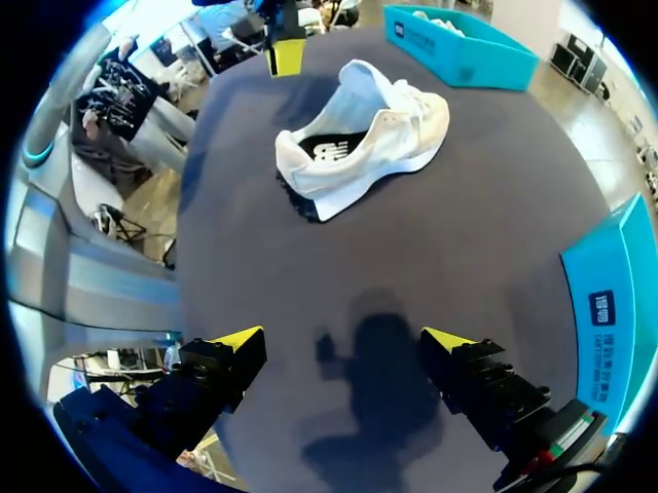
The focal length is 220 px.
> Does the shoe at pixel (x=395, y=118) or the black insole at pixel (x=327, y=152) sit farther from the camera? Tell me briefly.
The black insole, I'd say.
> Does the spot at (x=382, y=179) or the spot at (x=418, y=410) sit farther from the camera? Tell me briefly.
The spot at (x=382, y=179), I'd say.
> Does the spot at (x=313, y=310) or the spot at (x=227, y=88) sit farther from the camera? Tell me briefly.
The spot at (x=227, y=88), I'd say.
